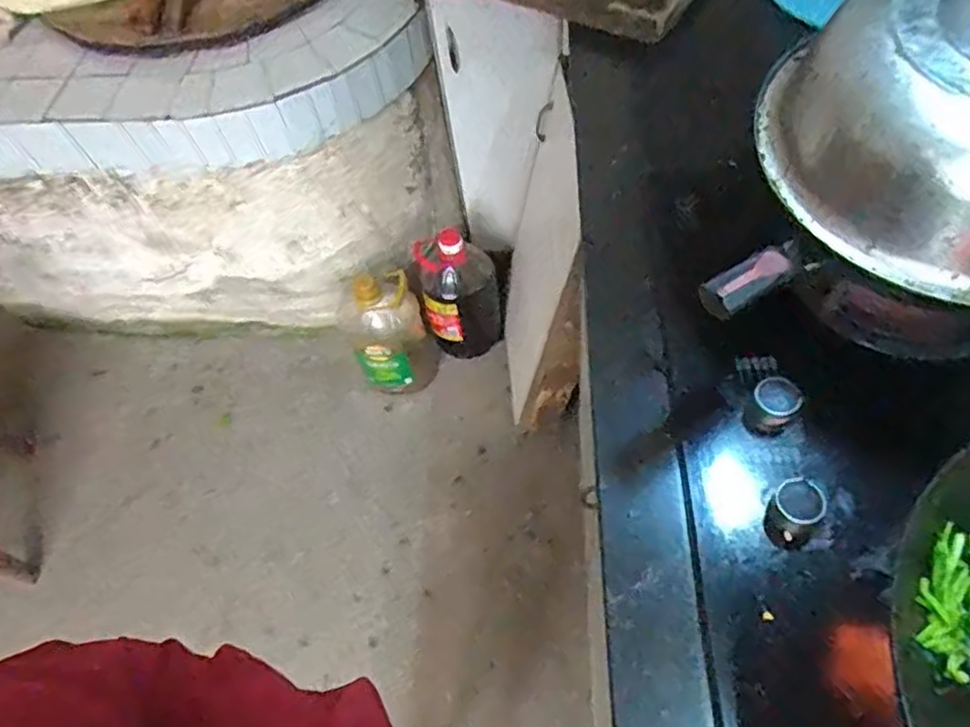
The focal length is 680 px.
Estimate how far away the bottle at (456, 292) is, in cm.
143.9
